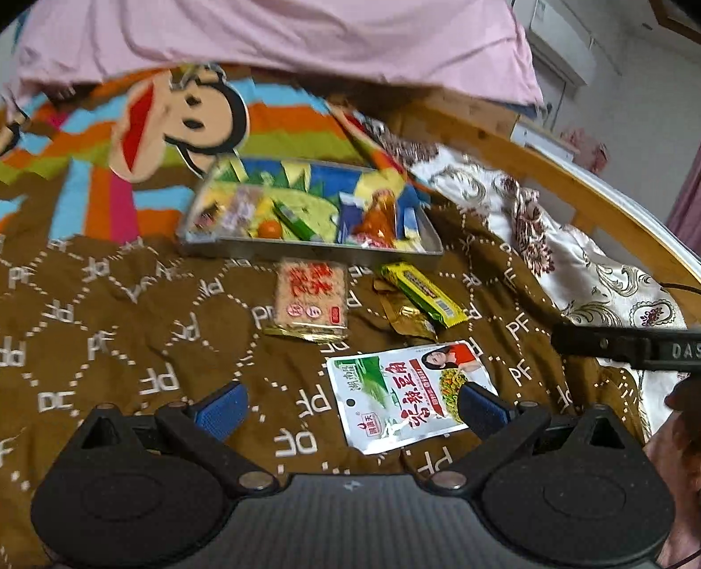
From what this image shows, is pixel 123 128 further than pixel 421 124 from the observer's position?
No

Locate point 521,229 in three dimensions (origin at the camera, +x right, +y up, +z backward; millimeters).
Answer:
(270, 91, -467)

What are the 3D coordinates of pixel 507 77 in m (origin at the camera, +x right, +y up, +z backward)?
(0.462, 0.625, -0.755)

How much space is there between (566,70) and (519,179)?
162.6 cm

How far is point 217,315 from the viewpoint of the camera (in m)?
0.301

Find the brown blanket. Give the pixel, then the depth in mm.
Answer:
(128, 317), 252 mm

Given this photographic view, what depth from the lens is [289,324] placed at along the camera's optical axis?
0.311m

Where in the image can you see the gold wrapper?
(410, 319)

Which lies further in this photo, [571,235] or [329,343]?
[571,235]

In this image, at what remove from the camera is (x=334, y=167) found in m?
0.591

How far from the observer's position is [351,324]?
1.140ft

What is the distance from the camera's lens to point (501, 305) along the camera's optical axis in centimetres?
39.7

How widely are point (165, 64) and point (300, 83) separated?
1.197 feet

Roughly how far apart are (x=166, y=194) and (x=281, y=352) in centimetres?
34.0

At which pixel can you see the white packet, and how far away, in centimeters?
[408, 392], 27.5 centimeters

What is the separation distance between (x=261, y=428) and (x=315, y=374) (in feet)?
0.254

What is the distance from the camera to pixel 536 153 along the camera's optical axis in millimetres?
565

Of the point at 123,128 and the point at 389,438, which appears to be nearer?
the point at 389,438

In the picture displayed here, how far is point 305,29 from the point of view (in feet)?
2.091

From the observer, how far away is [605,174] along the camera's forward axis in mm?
2135
